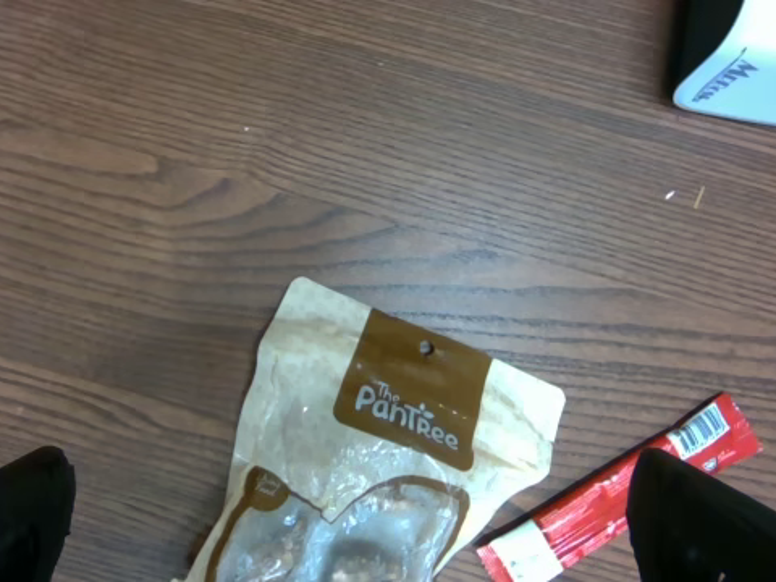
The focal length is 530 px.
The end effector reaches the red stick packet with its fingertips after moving 116 millimeters to the right, 152 millimeters down and 116 millimeters forward.
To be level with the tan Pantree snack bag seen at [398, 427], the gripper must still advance 123 millimeters.
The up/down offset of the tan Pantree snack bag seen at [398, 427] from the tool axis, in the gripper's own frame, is 93 millimeters down.
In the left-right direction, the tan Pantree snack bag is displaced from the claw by 26 millimeters to the right.
